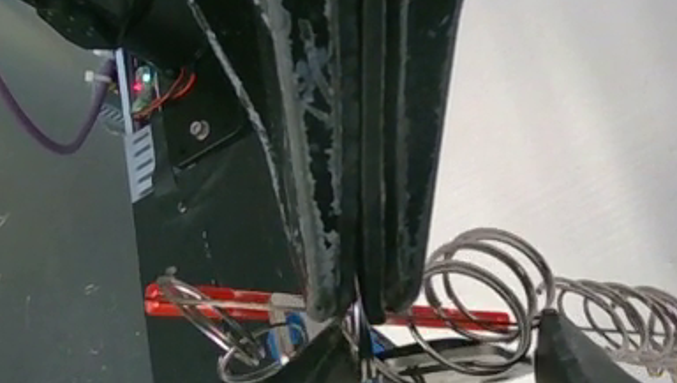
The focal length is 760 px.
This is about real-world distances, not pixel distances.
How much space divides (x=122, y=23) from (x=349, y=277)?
465 millimetres

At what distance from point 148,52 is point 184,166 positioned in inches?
3.36

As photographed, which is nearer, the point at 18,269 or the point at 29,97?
the point at 18,269

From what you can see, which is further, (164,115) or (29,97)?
(29,97)

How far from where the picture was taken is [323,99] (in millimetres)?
91

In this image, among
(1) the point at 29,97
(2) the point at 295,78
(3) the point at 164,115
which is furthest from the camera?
(1) the point at 29,97

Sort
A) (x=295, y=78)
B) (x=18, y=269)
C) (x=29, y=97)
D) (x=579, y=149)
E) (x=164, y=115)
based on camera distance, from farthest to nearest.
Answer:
1. (x=29, y=97)
2. (x=18, y=269)
3. (x=164, y=115)
4. (x=579, y=149)
5. (x=295, y=78)

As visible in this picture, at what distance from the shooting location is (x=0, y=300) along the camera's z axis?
65.3cm

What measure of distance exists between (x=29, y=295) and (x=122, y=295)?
0.346 ft

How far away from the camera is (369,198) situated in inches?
3.83

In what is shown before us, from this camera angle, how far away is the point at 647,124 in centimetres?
38.2

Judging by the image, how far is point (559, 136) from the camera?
1.343 feet

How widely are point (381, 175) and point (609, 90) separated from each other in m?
0.340

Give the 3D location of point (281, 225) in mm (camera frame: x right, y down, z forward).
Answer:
(-35, 22, 503)

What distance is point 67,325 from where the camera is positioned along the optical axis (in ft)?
1.965

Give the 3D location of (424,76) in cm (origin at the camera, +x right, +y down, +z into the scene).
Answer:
(1.0, -1.4, 9.1)

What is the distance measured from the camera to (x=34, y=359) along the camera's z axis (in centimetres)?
60.9

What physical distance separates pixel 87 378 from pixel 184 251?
12.0 centimetres

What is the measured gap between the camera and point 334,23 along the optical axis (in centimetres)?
8.7

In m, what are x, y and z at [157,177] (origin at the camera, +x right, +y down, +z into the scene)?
(-0.129, -0.009, 0.583)

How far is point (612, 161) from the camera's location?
15.25 inches
